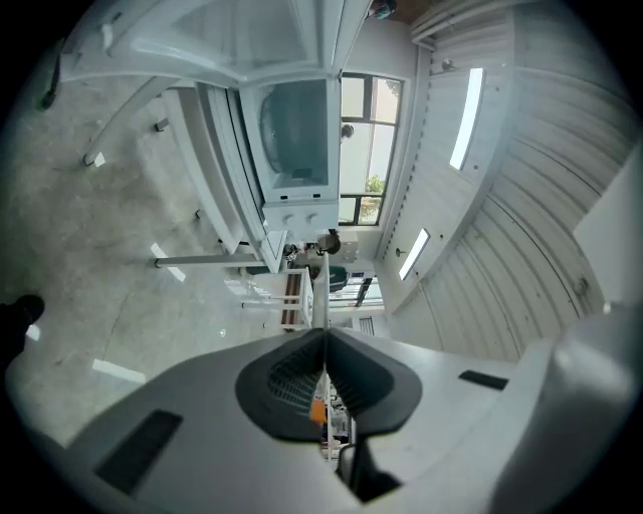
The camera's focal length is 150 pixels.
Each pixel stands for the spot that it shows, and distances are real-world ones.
The direct distance between the point at (408, 225) and the point at (456, 258) works out to 1.13 metres.
The image puts the point at (237, 338) at a depth of 1.06 metres.
When the point at (417, 228) and the point at (222, 279) are compared by camera distance, the farther is the point at (417, 228).
The distance between the lens and the point at (386, 237) is 2.99 metres.
In the comparison between the point at (456, 258) and the point at (378, 156), the closer to the camera is the point at (456, 258).
The camera depth at the point at (408, 225) is 2.34 metres.
Measured in 3D, the distance from the point at (222, 279) to the point at (378, 156) is 2.69 metres.
